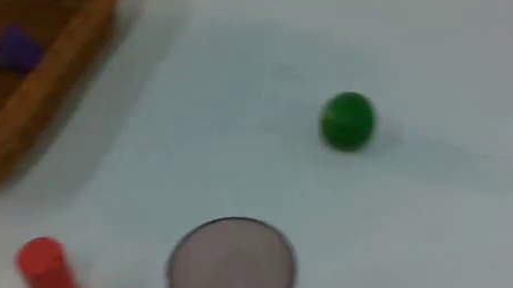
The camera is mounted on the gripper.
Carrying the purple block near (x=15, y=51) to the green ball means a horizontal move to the right in the frame.
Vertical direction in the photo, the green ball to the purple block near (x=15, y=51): up.
